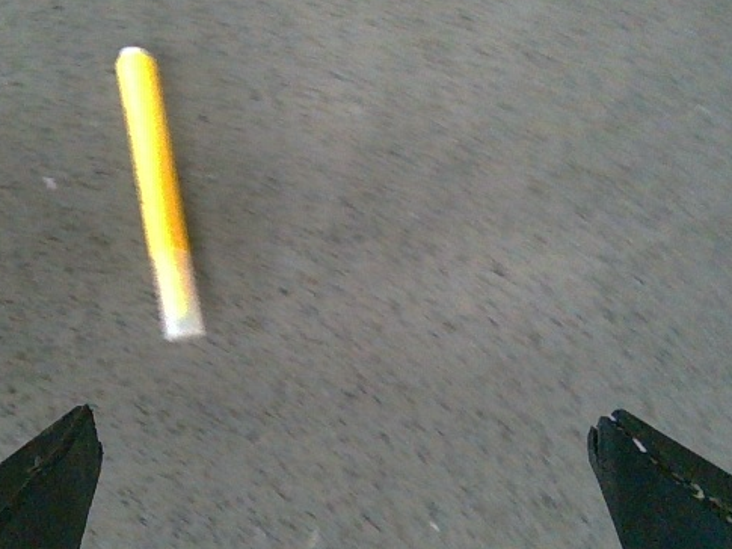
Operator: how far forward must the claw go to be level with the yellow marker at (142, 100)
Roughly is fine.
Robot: 19 cm.
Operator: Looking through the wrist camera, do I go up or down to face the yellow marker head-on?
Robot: Up.
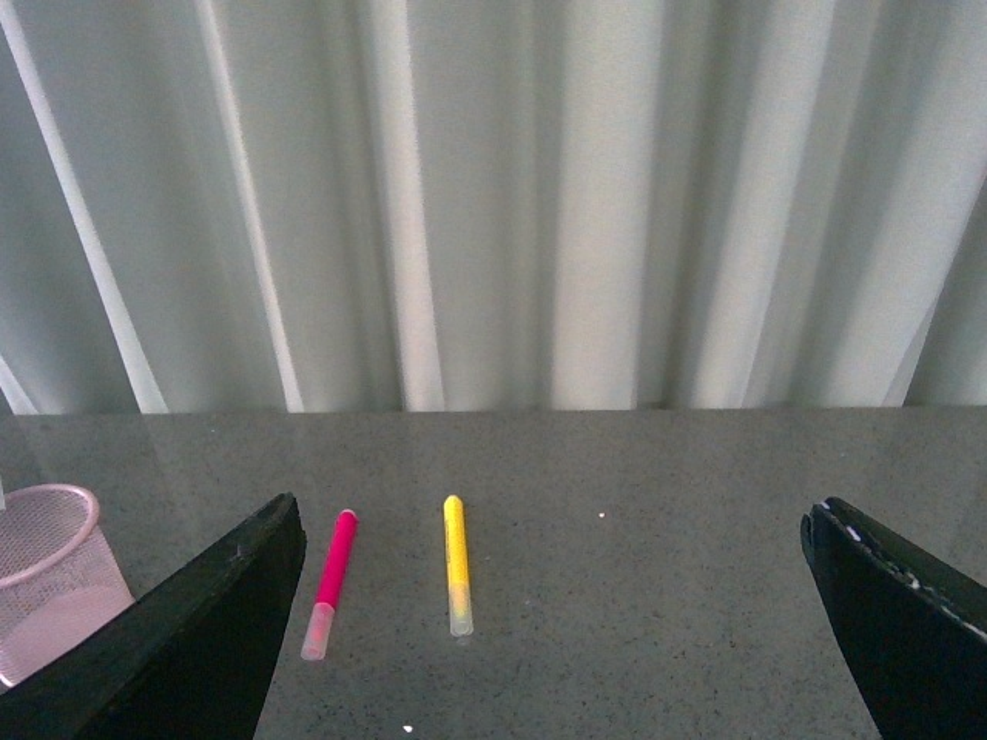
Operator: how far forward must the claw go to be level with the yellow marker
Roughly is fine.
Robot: 25 cm.
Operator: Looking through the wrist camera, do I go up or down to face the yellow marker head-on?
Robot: Down.
